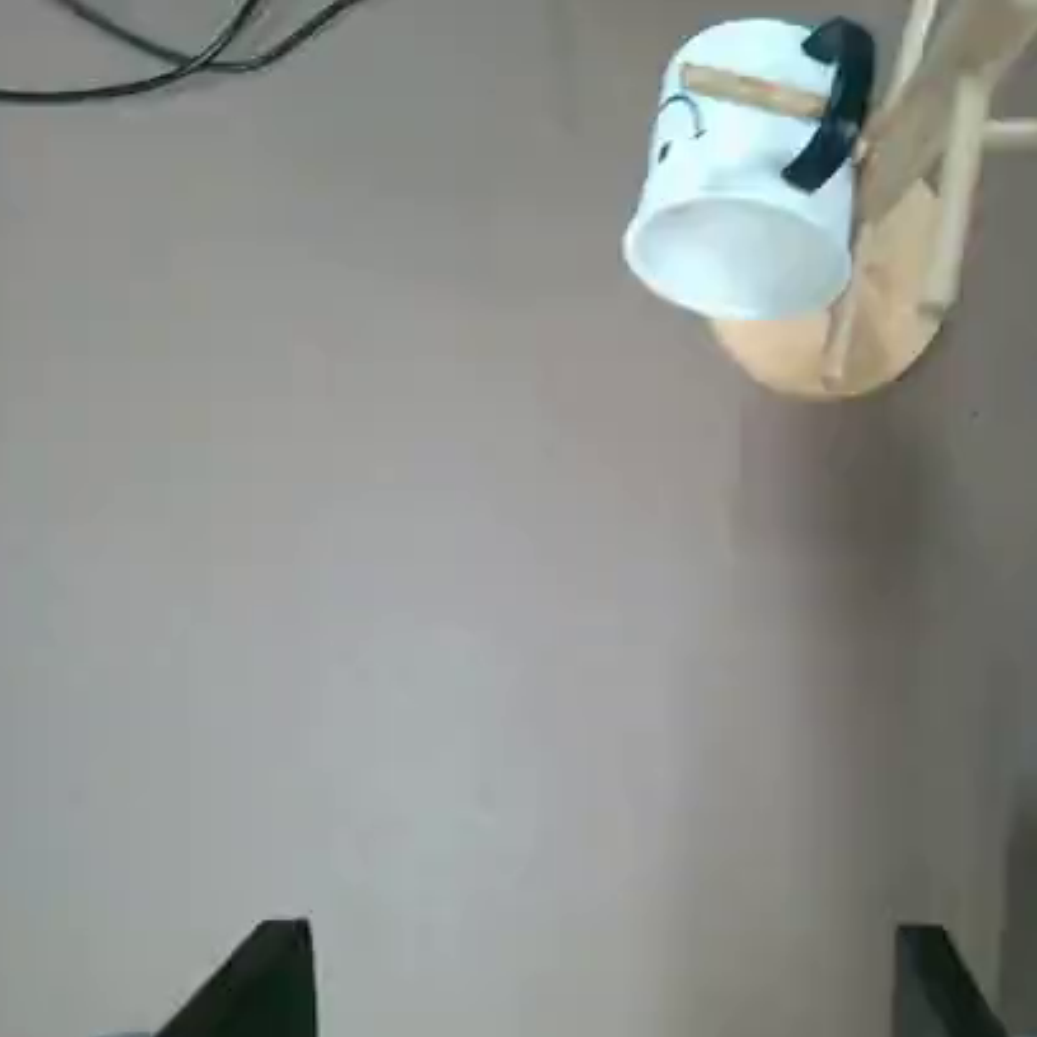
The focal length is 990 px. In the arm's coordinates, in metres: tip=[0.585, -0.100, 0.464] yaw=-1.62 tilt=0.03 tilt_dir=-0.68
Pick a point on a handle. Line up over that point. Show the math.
Handle: pixel (842, 44)
Spot straight below the gripper: (649, 624)
Error right in the image ≈ 0.075 m
Error up in the image ≈ 0.238 m
Image right, in the arm's axes = (cos(yaw), sin(yaw)) = (cos(-1.62), sin(-1.62)) = (-0.049, -0.999)
Image up, in the arm's axes = (-sin(yaw), cos(yaw)) = (0.999, -0.049)
Move = error right × image right + error up × image up = 0.075 × (-0.049, -0.999) + 0.238 × (0.999, -0.049) = (0.234, -0.087) m
Goal = tip + move = (0.585, -0.100) + (0.234, -0.087) = (0.819, -0.187) m
Distance to move = √(0.234² + (-0.087)²) = 0.250 m
Lined up to begin with (within 0.02 m)? 0.250 ≥ 0.02, so no
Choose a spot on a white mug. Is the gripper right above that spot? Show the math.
White mug: pixel (740, 230)
Spot straight below the gripper: (649, 624)
Error right in the image ≈ 0.039 m
Error up in the image ≈ 0.176 m
Image right, in the arm's axes = (cos(yaw), sin(yaw)) = (cos(-1.62), sin(-1.62)) = (-0.049, -0.999)
Image up, in the arm's axes = (-sin(yaw), cos(yaw)) = (0.999, -0.049)
Move = error right × image right + error up × image up = 0.039 × (-0.049, -0.999) + 0.176 × (0.999, -0.049) = (0.174, -0.048) m
Goal = tip + move = (0.585, -0.100) + (0.174, -0.048) = (0.759, -0.148) m
Distance to move = √(0.174² + (-0.048)²) = 0.180 m
Lined up (within 0.02 m)? 0.180 ≥ 0.02, so no
